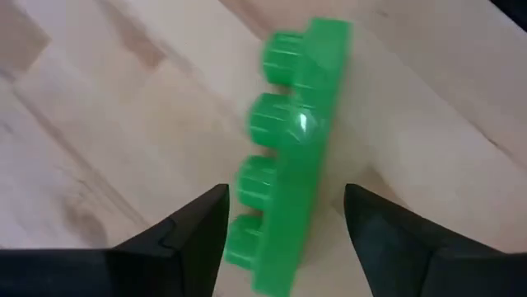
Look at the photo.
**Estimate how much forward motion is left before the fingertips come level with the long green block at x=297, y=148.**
0.8 centimetres

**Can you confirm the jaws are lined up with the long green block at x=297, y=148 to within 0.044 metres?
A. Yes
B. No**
A.

